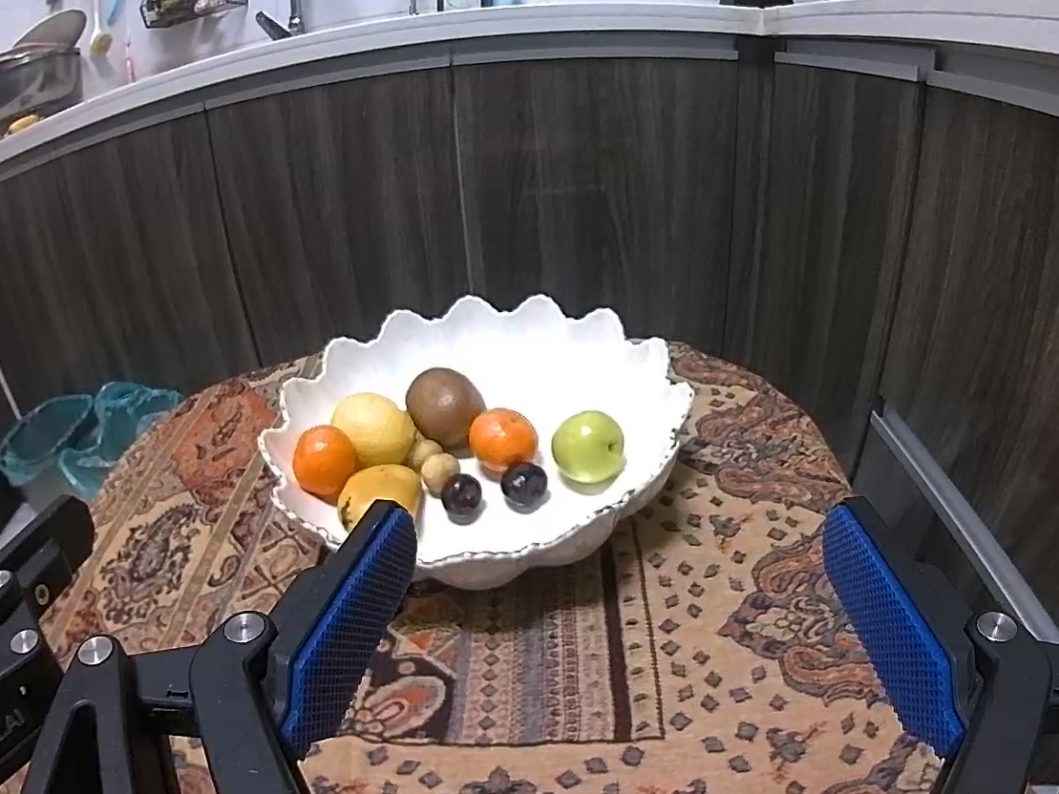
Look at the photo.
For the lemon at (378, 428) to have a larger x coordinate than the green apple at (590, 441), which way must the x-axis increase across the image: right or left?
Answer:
Left.
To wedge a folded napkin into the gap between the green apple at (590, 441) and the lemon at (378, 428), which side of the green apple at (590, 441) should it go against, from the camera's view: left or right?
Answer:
Left.
